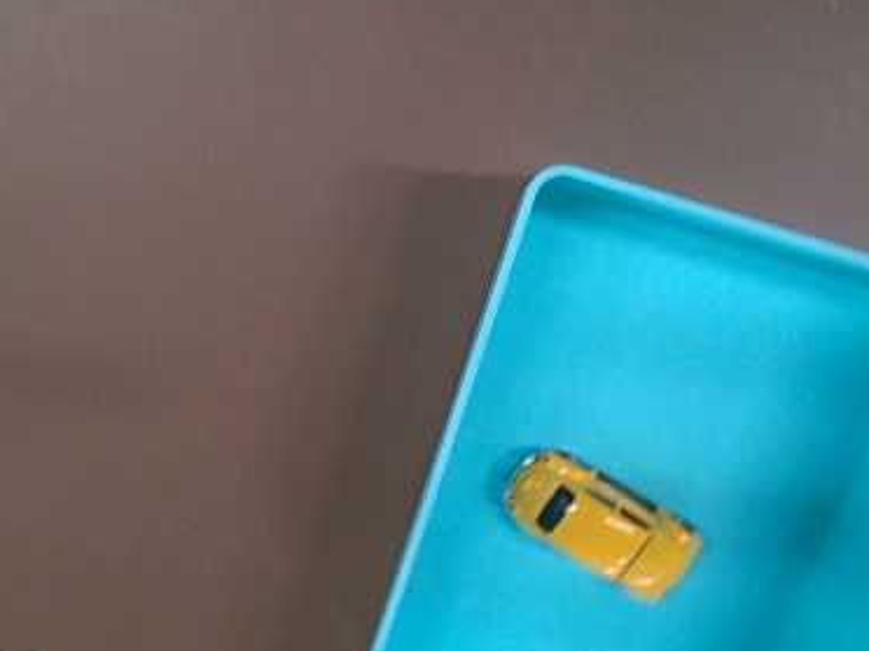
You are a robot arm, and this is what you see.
- grip width for the yellow beetle car: 0.045 metres
- est. length of the yellow beetle car: 0.102 metres
- the turquoise bin distance to camera: 0.476 metres
